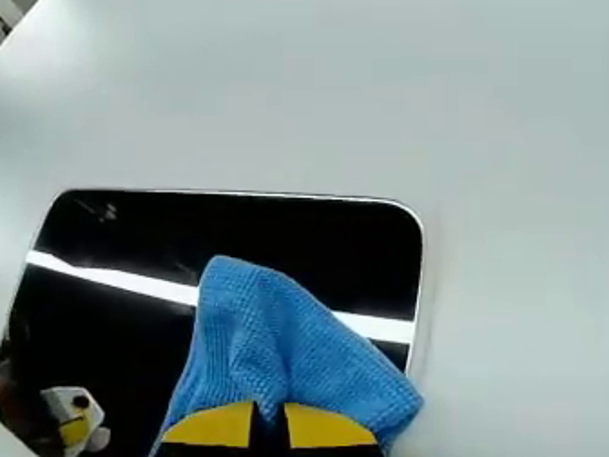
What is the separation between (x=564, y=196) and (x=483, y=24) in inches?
4.68

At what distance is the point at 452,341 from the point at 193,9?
317 mm

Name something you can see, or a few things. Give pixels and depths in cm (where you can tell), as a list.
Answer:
- blue cloth [272, 347]: 11.1 cm
- mirror [173, 258]
- table [517, 66]: 16.8 cm

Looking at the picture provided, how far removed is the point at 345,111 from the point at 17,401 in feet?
0.801

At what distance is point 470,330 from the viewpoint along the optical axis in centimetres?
12.4

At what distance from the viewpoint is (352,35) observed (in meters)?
0.208

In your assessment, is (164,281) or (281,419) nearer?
(281,419)

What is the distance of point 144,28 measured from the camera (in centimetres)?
29.9

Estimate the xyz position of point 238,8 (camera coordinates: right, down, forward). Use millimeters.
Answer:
(-46, -174, 262)

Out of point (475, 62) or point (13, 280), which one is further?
point (13, 280)

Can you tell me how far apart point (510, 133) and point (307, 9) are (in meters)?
0.162

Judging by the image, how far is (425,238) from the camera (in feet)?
0.469

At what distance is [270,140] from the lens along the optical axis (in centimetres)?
18.8

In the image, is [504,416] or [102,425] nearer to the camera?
[504,416]

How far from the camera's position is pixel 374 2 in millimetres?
219

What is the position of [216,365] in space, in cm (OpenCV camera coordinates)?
(-2.7, 4.3, 11.2)

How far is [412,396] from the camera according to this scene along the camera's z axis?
0.340ft

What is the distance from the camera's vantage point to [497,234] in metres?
0.136
